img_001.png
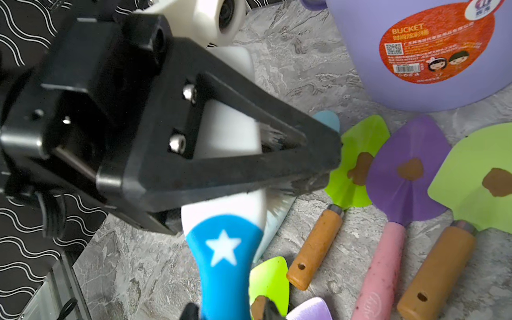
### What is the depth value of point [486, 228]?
235 millimetres.

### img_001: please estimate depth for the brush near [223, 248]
90 millimetres.

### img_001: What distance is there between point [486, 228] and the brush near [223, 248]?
248 millimetres.

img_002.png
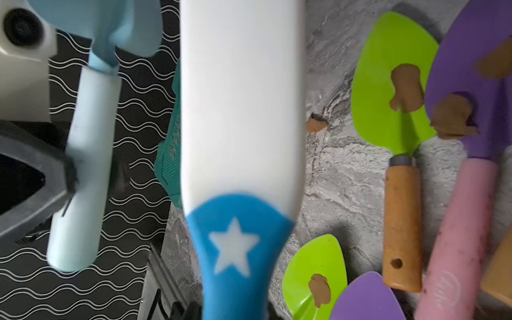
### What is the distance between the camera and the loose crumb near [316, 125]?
295 millimetres.

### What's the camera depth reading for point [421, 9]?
230 millimetres.

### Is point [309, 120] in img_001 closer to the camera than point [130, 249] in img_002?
Yes.

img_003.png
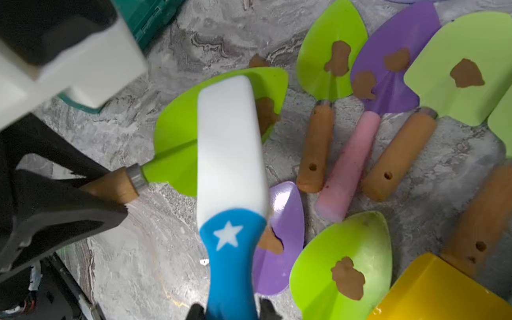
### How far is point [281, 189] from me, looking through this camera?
256 millimetres.

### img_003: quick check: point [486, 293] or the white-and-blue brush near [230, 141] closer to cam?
The white-and-blue brush near [230, 141].

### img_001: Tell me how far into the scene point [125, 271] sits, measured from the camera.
423 millimetres.

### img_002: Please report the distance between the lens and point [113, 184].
136 millimetres.

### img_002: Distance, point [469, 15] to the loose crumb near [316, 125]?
140 millimetres.

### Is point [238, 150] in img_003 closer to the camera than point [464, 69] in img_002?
Yes.

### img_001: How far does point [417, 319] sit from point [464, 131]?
181 millimetres.

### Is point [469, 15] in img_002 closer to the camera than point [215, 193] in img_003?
No.

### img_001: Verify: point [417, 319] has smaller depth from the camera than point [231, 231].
No.

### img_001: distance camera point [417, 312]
197 millimetres.

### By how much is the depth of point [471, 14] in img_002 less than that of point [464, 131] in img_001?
96 millimetres.

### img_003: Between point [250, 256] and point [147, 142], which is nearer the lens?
Point [250, 256].

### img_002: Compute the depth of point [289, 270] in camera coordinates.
279 millimetres.

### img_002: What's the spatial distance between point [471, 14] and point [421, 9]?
51 millimetres.

